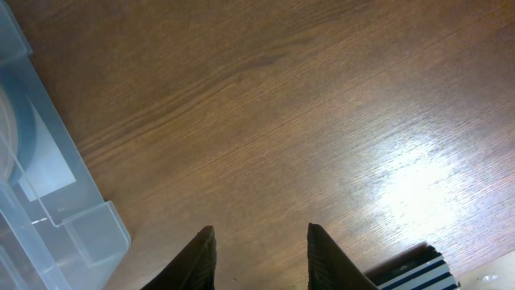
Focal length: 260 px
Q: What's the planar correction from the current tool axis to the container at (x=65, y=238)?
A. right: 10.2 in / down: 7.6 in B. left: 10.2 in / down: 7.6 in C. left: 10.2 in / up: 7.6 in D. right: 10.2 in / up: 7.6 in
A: B. left: 10.2 in / down: 7.6 in
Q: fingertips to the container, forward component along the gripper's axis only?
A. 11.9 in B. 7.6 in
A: B. 7.6 in
